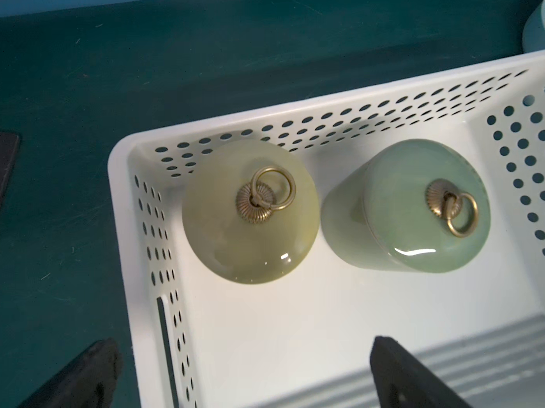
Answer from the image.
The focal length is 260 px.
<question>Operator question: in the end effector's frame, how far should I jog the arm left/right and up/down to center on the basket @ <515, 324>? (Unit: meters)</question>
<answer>0.236 meters right, 0.110 meters down</answer>
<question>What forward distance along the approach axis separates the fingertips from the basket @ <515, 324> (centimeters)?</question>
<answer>about 9.4 centimeters</answer>
